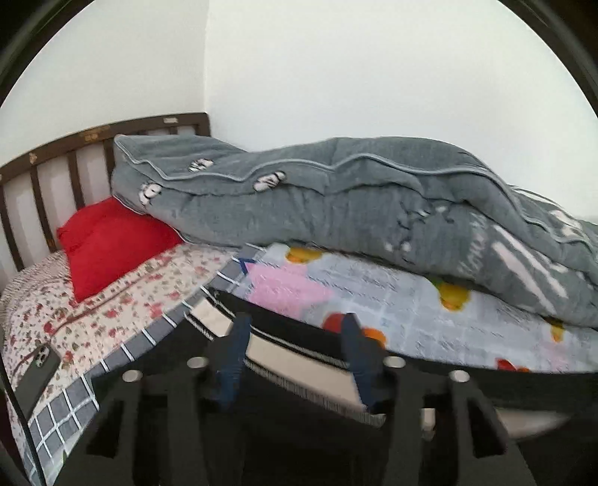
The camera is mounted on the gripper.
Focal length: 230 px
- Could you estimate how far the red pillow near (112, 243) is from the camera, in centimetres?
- 38.6 cm or so.
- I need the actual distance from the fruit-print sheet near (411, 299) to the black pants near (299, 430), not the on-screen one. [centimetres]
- Close to 22.1 cm.
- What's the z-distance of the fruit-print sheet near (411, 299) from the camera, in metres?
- It's roughly 0.286 m from the lens.
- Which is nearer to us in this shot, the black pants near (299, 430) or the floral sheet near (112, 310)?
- The black pants sits closer.
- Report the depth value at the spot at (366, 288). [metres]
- 0.312 m or so.
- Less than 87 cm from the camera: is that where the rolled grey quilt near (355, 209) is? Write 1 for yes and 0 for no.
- 1
